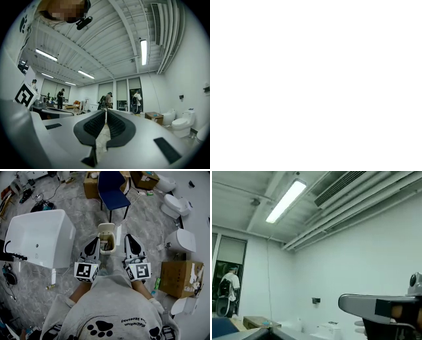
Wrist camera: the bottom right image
Question: Tell me which of the surface at (308, 324) and the surface at (326, 175) sits nearer to the lens.
Answer: The surface at (326, 175)

Question: i need the depth for the surface at (288, 303)
Answer: Roughly 11.4 feet

Question: The surface at (234, 287) and the surface at (296, 176): which one is nearer to the camera?
Answer: The surface at (296, 176)

Question: Is the separation between the surface at (240, 277) and the camera under 5.3 feet? (yes/no)
Answer: No

